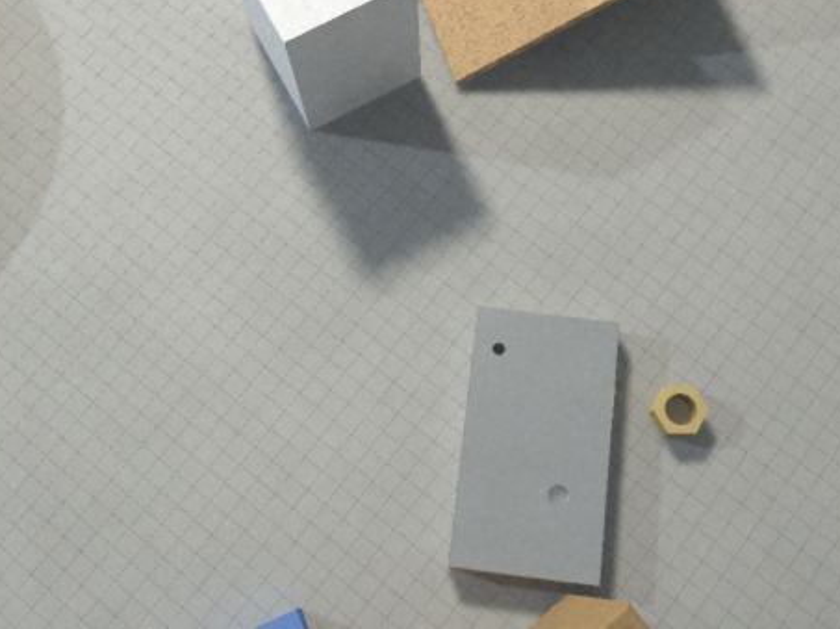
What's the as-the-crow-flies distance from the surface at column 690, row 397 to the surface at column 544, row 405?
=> 6.0 cm
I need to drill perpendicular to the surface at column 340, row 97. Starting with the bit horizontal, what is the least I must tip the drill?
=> 0°
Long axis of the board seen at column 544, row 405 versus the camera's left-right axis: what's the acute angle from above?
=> 83°
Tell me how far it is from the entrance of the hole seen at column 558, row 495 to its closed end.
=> 0.3 cm
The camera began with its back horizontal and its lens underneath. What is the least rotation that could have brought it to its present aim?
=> 15°
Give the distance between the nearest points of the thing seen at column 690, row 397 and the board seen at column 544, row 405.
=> 1.6 cm
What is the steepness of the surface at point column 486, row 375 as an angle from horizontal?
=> 0°
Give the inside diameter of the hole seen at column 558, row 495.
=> 0.8 cm
